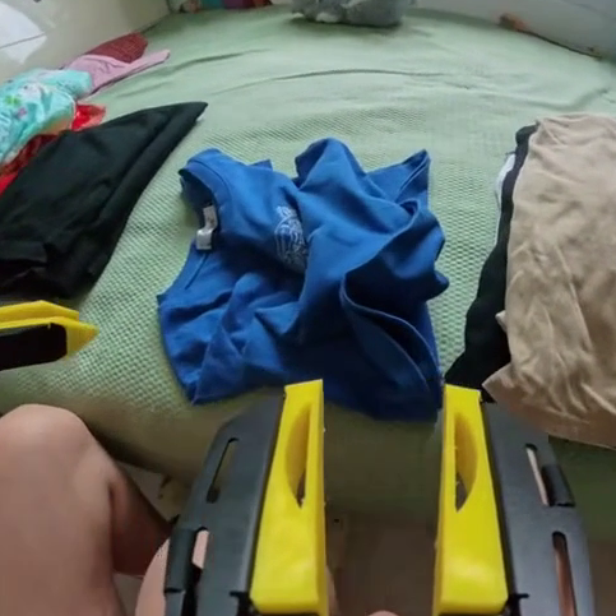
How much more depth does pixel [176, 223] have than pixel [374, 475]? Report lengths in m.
0.176 m

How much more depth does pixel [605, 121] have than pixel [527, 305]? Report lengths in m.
0.062 m

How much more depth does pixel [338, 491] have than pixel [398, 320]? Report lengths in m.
0.046 m

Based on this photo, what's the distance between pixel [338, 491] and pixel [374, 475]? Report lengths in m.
0.039 m

